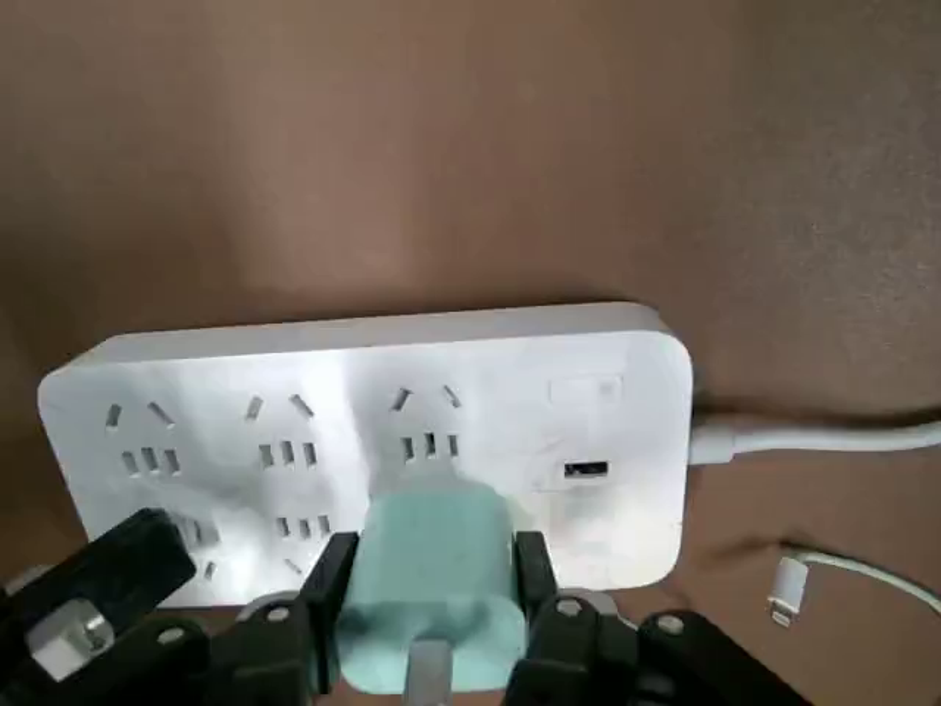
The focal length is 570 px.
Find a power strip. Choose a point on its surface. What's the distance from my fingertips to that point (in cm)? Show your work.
Where the fingertips would meet: at (441, 555), depth ≈ 15.6 cm
Power strip: at (368, 425), depth ≈ 15.8 cm
Ahead = object depth - fingertip depth = 15.8 - 15.6 = 0.2 cm
Right of the fingertips ≈ -2.0 cm
Down from the fingertips ≈ -3.5 cm
Straight-line distance = sqrt(ahead^2 + right^2 + down^2) = sqrt(0.2^2 + (-2.0)^2 + (-3.5)^2) = 4.0 cm
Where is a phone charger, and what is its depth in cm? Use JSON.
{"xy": [430, 586], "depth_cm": 12.5}
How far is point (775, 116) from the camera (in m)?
0.16
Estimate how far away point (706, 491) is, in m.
0.20
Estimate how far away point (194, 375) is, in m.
0.15
